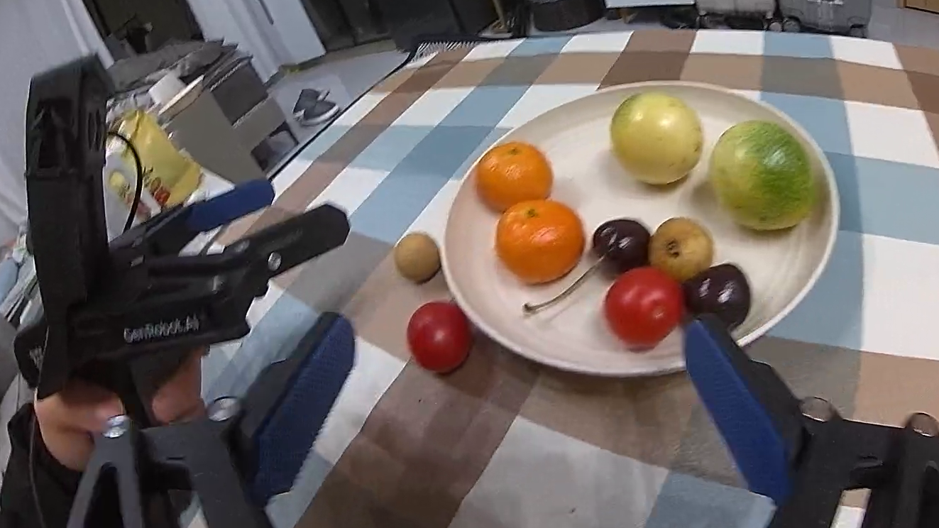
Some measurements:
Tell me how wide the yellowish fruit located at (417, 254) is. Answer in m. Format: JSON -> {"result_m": 0.028}
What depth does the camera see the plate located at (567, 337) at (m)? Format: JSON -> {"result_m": 0.192}
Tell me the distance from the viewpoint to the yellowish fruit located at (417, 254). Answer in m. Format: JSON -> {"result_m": 0.246}
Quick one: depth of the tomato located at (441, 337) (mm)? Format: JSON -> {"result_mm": 189}
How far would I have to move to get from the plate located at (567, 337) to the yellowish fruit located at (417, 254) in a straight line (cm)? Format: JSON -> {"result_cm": 10.2}
